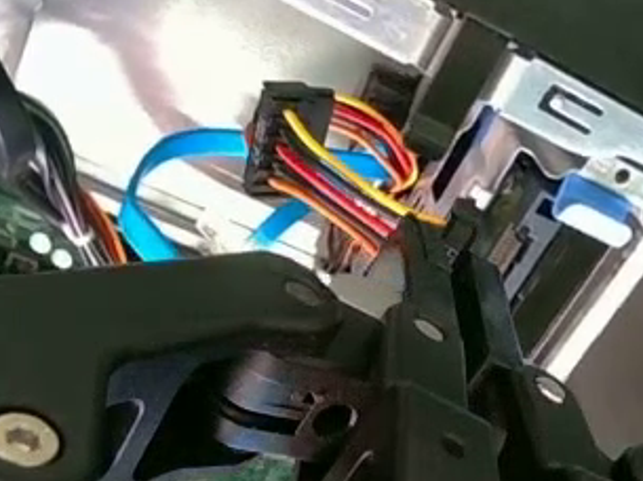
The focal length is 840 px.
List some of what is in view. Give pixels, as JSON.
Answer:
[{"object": "wire connector", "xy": [277, 125]}]

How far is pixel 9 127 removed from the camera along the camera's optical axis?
210mm

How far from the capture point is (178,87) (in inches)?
12.91

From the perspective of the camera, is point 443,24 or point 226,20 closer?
point 443,24

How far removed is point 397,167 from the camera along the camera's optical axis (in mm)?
229

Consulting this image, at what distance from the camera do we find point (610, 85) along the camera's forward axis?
0.150m

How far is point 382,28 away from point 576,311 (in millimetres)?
84

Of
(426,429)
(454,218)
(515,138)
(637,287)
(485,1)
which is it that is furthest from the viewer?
(637,287)

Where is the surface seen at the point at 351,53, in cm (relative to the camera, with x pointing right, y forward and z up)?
(1.2, 32.1, 6.9)

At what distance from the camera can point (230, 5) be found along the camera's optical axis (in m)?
0.315

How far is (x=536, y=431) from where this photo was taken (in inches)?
4.49

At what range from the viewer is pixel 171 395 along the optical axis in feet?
0.325

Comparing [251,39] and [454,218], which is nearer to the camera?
[454,218]

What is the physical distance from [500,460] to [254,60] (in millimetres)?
233

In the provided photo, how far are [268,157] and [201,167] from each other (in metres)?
0.157

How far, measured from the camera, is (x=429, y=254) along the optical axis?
0.508ft

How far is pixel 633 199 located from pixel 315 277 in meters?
0.085

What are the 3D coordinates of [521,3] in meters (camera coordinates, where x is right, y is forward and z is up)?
(0.034, 0.144, 0.040)
